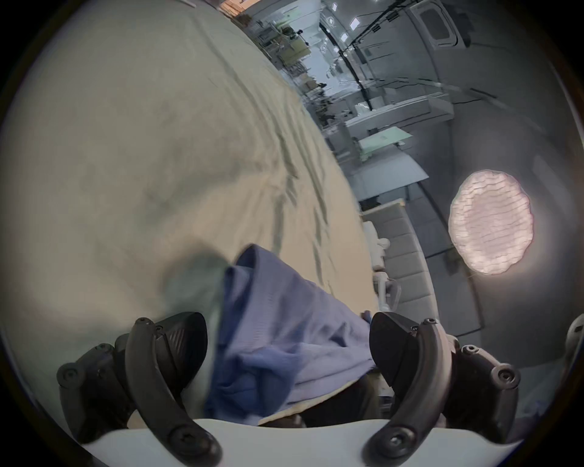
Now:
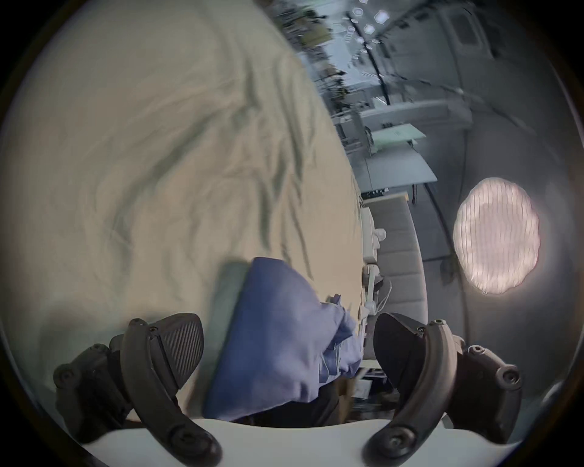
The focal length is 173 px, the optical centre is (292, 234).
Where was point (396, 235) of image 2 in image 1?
[398, 240]
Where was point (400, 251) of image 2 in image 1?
[403, 255]
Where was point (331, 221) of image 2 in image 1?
[346, 247]
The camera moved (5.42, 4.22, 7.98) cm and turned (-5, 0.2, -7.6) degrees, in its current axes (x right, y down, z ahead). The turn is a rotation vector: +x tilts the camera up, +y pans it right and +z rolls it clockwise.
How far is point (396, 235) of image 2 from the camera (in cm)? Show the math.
Same point in image 1: (398, 240)
Lens distortion: too large to triangulate
Depth ≈ 102.9 cm
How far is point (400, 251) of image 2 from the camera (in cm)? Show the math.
Same point in image 1: (403, 255)
Lens distortion: too large to triangulate
Depth ≈ 95.1 cm
